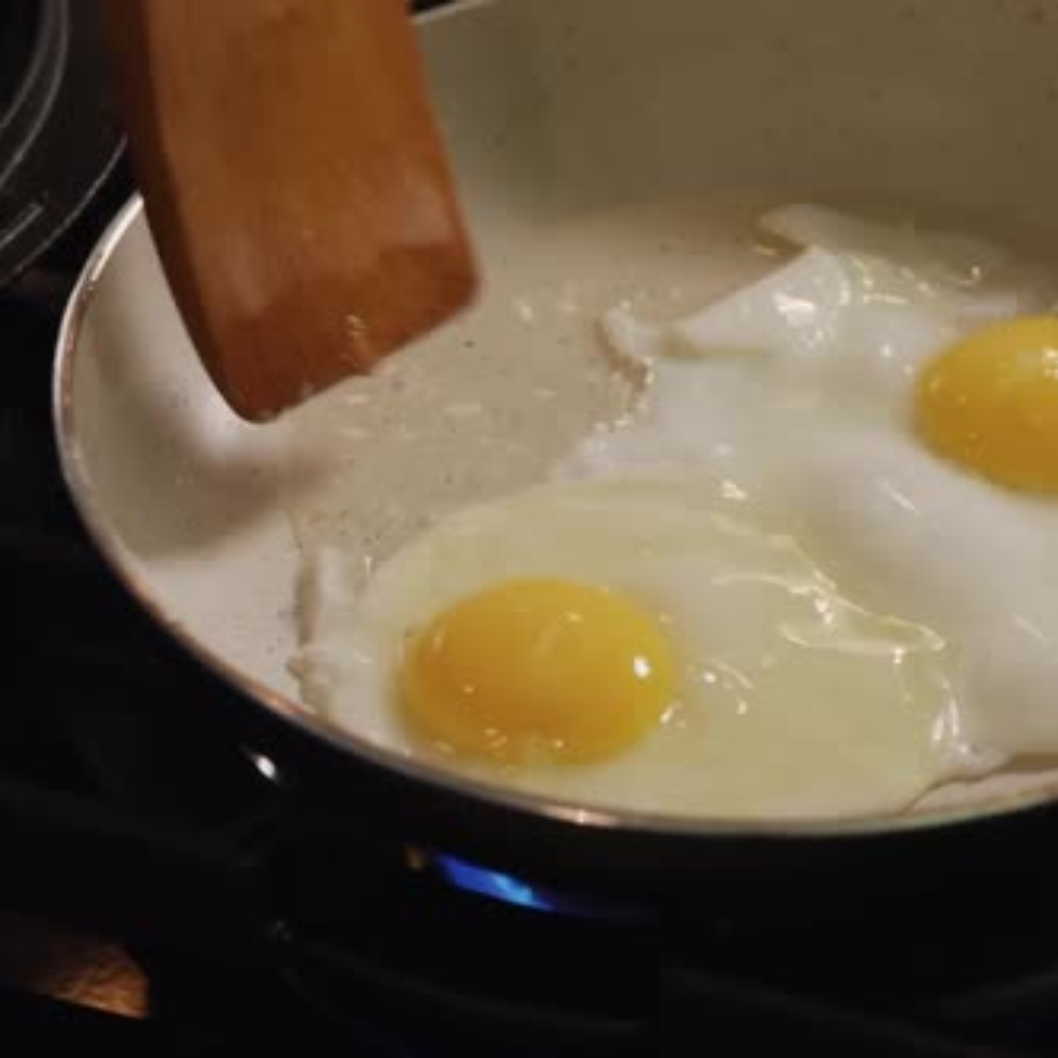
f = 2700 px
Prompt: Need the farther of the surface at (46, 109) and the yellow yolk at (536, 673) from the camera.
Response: surface at (46, 109)

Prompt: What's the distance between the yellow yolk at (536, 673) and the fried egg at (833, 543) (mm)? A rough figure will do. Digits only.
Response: 61

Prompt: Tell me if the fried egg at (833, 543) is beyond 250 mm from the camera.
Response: yes

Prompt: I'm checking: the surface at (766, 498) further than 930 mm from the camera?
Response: no

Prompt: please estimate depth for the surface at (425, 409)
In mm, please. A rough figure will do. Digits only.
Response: 482

